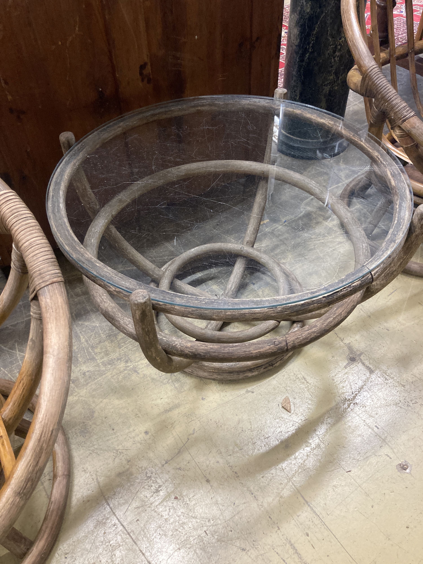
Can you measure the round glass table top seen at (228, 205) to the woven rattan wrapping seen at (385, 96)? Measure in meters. 0.390 meters
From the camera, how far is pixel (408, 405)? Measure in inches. 51.8 inches
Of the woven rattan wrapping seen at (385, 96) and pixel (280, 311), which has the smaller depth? pixel (280, 311)
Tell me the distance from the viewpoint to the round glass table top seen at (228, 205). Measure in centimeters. 122.1 centimeters
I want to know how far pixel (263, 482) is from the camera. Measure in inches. 47.4 inches
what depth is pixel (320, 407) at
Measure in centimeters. 131.2 centimeters
